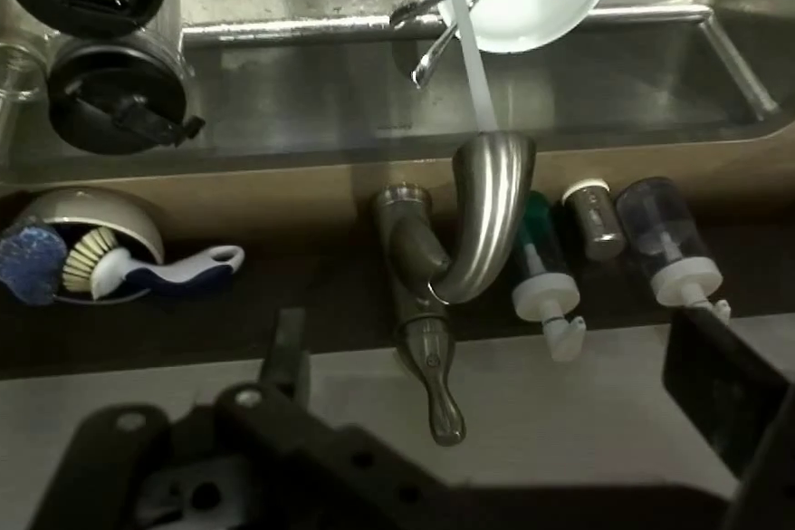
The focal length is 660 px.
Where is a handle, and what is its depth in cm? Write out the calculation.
Pixel: (200, 273)
Edge pixels: (142, 287), (243, 259)
Span in pixels = √((243 - 142)² + (287 - 259)²) = 105 px
Real span ≈ 9.7 cm
Distance from the camera = focal length · real span / span in pixels = 660 · 9.7 / 105 = 61.0 cm
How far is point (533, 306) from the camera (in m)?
0.598
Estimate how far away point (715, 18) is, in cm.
69.0
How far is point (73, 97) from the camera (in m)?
0.487
